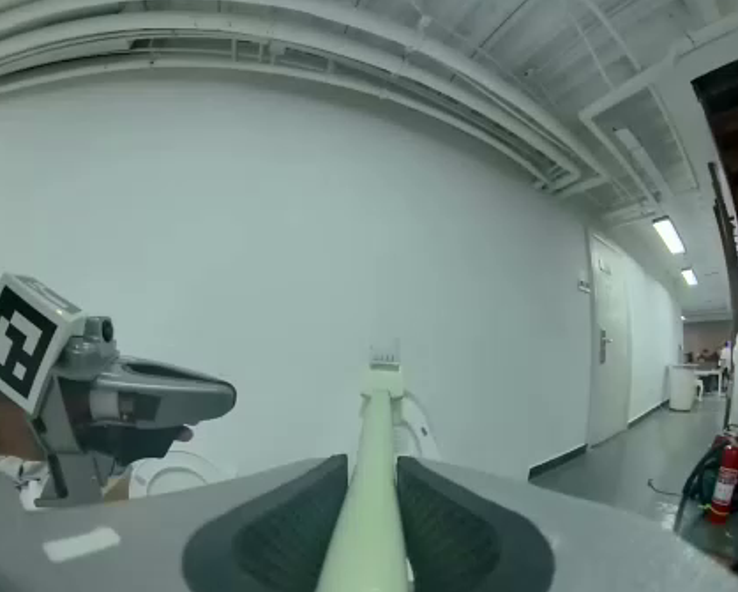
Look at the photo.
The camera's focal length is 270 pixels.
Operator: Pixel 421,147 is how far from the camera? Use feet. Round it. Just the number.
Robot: 5
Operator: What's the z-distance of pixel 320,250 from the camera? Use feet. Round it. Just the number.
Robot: 4
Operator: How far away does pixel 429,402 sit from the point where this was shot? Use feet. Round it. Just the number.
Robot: 4
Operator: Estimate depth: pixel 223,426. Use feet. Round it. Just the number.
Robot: 3
